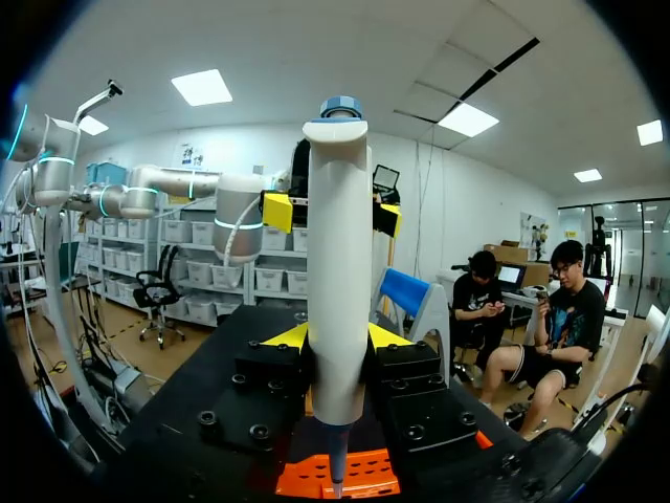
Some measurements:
How far does the camera sit from the spot at pixel (264,270)? (in m) Roughly is fine. 2.1
If I'm looking through this camera, how far away is the spot at pixel (449,91)? (in m) Roughly is fine. 1.6
Compute the depth of the spot at pixel (403,122) in camera coordinates. (in m) Roughly is fine. 2.4
What's the 3D distance the pipette at (337,293) to the spot at pixel (196,101)? (in m) Roughly is fine. 2.9
Which of the two, the spot at pixel (499,342) or the pipette at (337,293), is further from the camera? spot at pixel (499,342)
